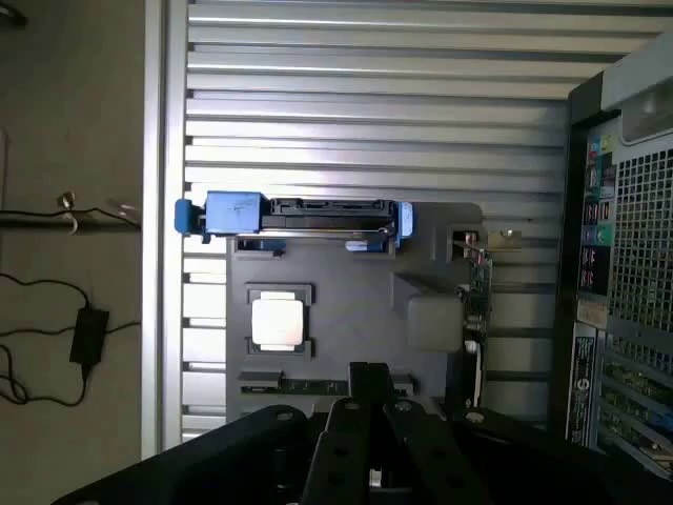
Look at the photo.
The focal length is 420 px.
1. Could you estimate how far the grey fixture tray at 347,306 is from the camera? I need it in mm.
355
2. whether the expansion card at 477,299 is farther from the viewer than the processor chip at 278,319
No.
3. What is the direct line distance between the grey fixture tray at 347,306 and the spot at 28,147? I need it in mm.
1333
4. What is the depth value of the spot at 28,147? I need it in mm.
1231
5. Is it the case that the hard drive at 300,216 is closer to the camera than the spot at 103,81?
Yes.
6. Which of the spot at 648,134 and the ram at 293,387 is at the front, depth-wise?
spot at 648,134
